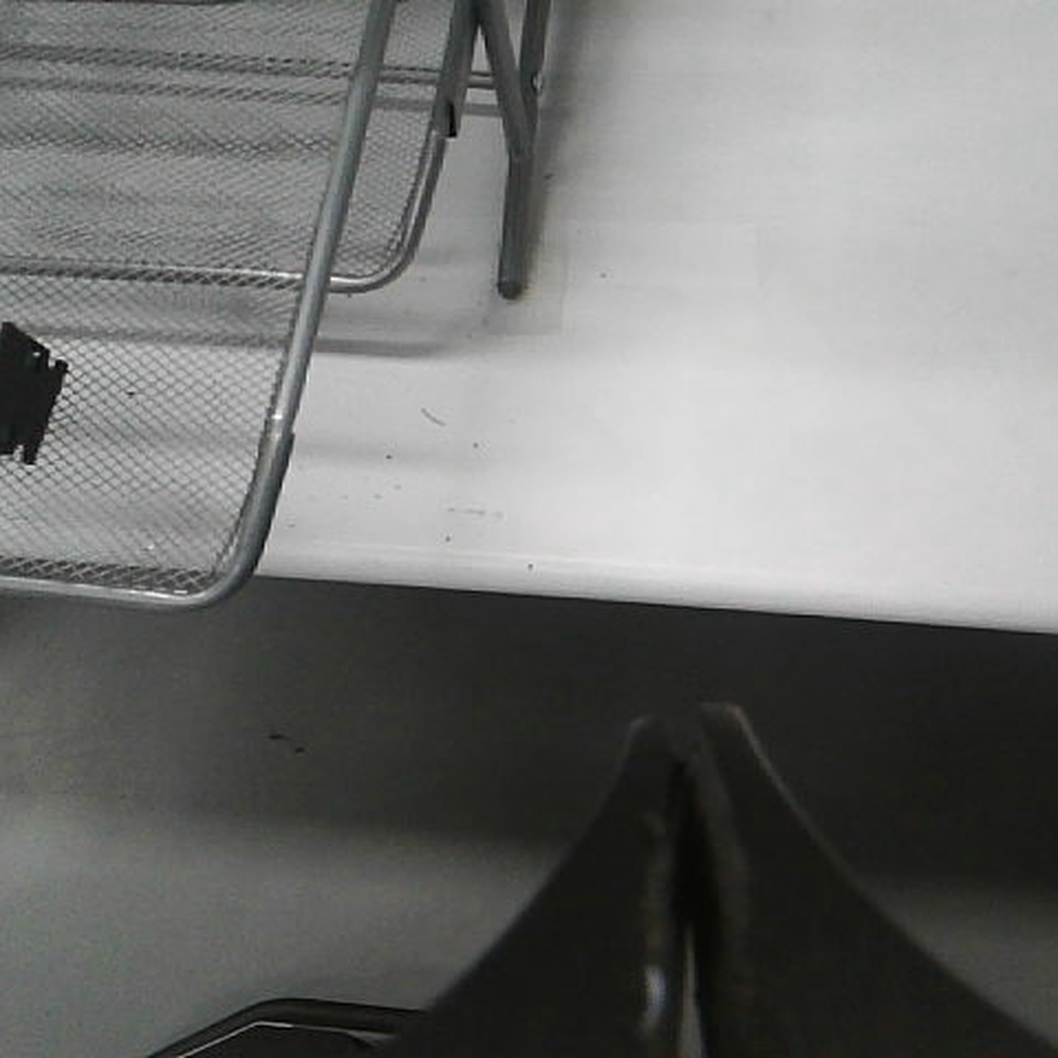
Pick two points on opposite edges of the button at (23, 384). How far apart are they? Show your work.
True span ≈ 3.8 cm
Edges: (23, 331), (23, 461)
Span in pixels = 461 - 331 = 130 px
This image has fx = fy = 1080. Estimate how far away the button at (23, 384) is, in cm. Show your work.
Distance = focal length * true span / span in pixels = 1080 * 3.8 / 130 = 31.6 cm
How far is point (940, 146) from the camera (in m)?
0.44
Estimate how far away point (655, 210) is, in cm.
44.0
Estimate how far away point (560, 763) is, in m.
1.11
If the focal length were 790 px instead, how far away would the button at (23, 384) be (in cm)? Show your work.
Distance = focal length * true span / span in pixels = 790 * 3.8 / 130 = 23.1 cm
